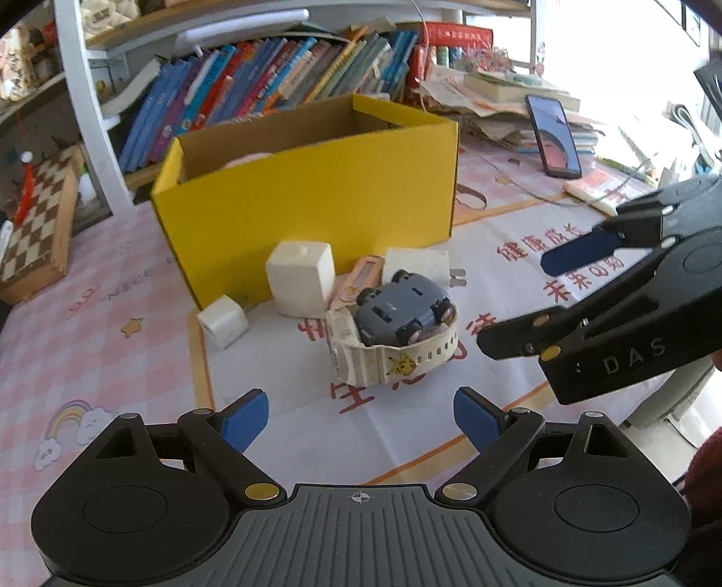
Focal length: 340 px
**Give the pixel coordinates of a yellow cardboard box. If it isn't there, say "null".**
(312, 199)

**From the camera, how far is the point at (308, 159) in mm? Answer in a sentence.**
That's 208 millimeters.

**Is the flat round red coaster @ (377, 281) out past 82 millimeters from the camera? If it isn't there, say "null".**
null

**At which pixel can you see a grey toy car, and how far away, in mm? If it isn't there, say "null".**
(402, 312), 192 millimeters

